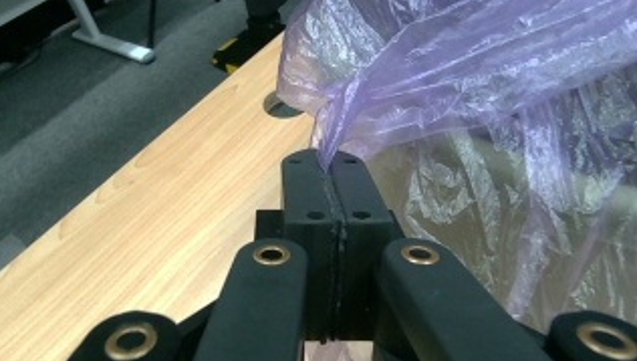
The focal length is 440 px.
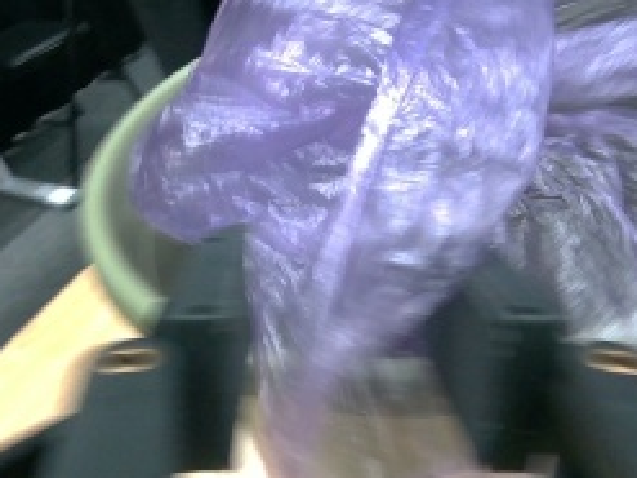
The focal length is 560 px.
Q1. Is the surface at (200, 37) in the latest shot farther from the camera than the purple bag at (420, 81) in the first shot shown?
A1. Yes

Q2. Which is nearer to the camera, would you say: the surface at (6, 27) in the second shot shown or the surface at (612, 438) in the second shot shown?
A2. The surface at (612, 438) in the second shot shown

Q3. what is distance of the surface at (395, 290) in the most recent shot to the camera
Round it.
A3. 0.10 m

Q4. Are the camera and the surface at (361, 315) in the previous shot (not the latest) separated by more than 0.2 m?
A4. No

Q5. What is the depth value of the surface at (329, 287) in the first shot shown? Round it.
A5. 0.09 m

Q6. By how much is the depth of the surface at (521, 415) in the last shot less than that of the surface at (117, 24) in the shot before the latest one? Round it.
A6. 1.83 m

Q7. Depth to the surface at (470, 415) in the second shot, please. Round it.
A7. 0.09 m

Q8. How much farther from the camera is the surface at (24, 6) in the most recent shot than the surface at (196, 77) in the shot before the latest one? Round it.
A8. 0.39 m

